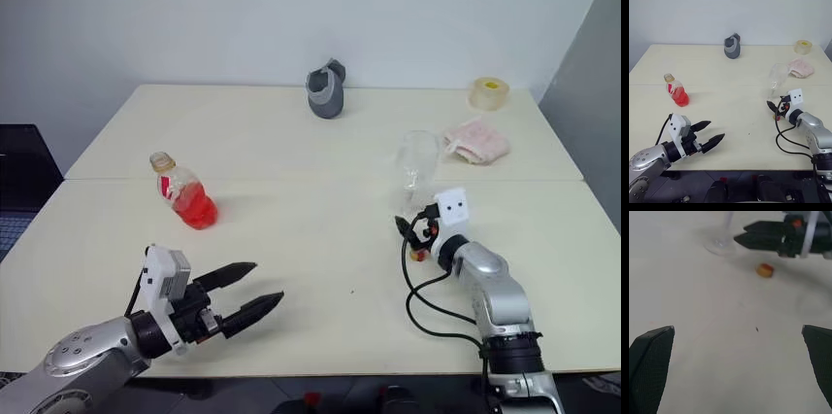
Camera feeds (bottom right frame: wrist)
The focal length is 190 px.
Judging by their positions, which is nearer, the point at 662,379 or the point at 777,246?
the point at 662,379

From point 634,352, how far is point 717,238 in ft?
1.201

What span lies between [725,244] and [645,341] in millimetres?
345

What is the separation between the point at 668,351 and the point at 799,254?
25.6 cm

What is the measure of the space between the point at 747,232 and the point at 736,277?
70mm

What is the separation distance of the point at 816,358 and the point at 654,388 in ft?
0.237

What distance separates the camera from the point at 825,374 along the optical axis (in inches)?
3.28

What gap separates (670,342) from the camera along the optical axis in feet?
0.325

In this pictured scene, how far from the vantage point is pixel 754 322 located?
0.853 feet

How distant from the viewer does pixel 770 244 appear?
28.7 cm

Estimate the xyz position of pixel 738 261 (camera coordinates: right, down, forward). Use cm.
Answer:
(1.4, -9.4, 35.8)

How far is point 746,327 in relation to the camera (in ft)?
0.819

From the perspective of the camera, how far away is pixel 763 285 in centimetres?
32.5

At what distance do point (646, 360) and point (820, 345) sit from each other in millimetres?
73

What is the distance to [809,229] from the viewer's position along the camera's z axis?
26.4 cm

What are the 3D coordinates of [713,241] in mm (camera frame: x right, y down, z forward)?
(-33, -140, 382)

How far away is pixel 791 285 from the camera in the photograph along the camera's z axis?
0.347 metres

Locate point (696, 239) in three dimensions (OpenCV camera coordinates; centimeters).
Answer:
(-6.6, -14.1, 37.1)

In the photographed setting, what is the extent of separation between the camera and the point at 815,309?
31.6cm
